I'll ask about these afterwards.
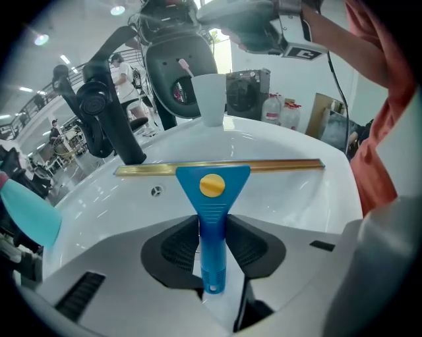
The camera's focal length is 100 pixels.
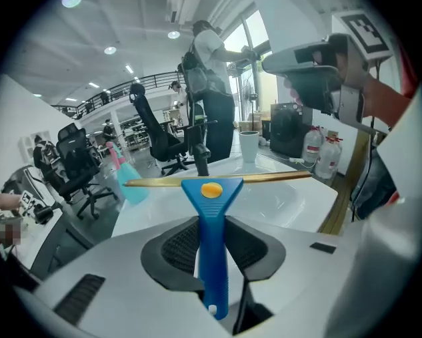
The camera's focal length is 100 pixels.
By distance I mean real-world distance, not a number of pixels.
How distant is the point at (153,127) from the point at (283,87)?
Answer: ~2.80 m
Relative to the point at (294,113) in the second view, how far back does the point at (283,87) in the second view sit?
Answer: ~0.47 m
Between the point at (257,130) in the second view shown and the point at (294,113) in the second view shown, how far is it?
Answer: ~1.57 m
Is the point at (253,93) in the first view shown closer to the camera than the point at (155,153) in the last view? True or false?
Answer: False
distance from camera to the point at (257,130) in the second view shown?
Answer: ~2.71 m
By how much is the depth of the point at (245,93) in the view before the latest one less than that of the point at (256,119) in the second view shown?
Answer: 1.31 m
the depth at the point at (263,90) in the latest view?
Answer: ~2.40 m
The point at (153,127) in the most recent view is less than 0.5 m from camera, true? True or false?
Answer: False
